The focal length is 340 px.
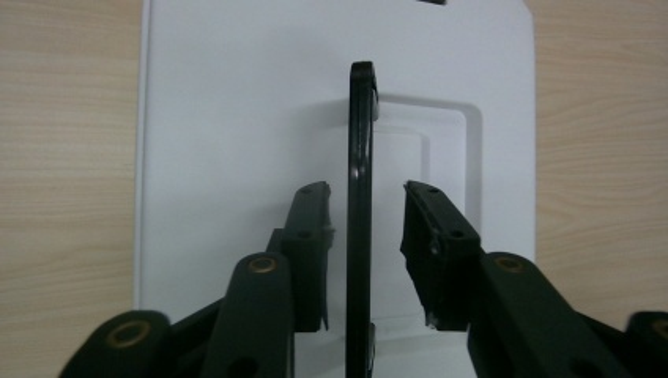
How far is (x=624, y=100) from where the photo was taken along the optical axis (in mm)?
380

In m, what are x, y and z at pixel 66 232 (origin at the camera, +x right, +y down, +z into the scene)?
(-0.185, 0.030, 0.235)

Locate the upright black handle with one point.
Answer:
(359, 181)

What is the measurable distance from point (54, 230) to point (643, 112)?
580mm

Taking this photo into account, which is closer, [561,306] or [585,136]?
[561,306]

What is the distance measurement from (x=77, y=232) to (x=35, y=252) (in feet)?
0.09

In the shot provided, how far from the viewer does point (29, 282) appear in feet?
0.75

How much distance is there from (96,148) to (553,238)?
0.42 meters

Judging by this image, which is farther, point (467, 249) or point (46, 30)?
point (46, 30)

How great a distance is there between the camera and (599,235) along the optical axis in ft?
1.22

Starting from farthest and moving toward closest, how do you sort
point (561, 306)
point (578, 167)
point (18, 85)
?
point (578, 167)
point (18, 85)
point (561, 306)

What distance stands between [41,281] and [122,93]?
5.51 inches

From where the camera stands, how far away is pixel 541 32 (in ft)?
1.14

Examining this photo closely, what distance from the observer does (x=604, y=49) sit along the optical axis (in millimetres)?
371

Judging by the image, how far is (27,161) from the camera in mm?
229

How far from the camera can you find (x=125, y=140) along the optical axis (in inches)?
9.66

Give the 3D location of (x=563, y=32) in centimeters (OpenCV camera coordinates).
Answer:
(23.9, -16.4, 35.4)

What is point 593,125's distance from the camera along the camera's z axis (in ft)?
1.20
